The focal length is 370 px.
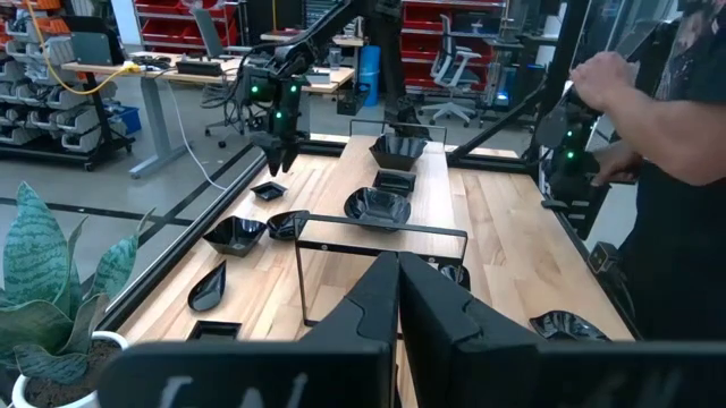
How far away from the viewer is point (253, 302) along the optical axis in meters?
0.55

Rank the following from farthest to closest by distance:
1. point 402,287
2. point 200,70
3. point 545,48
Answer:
1. point 545,48
2. point 200,70
3. point 402,287

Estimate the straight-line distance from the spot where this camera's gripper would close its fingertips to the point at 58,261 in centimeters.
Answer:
37.7

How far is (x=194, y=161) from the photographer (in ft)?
9.65

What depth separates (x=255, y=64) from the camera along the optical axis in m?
0.72

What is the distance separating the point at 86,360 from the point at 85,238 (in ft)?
6.87

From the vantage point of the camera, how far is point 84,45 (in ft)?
7.47

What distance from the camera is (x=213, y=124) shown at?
352.7cm

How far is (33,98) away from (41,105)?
0.07 metres

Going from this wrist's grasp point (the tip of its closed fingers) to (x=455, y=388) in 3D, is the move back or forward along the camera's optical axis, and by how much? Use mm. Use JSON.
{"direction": "back", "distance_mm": 51}

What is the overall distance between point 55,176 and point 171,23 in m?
2.04

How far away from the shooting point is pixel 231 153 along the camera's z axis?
10.203 feet

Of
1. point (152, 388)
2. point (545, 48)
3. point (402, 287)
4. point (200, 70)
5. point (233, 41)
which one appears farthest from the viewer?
point (233, 41)

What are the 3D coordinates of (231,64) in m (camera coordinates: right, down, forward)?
(-0.886, -0.951, 2.417)

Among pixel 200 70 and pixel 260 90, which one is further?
pixel 200 70

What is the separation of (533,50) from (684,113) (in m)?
3.61

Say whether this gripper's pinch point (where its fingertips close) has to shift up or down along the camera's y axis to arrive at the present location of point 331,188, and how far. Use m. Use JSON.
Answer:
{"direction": "up", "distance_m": 0.048}

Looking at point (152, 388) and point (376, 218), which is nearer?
point (152, 388)

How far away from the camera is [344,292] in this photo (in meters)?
0.58

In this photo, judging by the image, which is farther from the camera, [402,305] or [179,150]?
[179,150]

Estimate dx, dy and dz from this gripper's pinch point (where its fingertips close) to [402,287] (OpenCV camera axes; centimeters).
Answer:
(-0.1, 0.0, -2.0)

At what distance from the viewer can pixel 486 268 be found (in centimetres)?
65.3

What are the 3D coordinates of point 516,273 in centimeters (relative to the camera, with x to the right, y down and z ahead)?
(26.4, 11.6, 64.2)

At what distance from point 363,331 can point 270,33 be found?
16.299 ft

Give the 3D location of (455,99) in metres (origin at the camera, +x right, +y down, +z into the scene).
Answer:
(0.954, -1.160, 3.916)

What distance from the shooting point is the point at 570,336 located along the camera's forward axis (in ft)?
1.61

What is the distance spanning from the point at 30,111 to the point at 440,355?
3526 millimetres
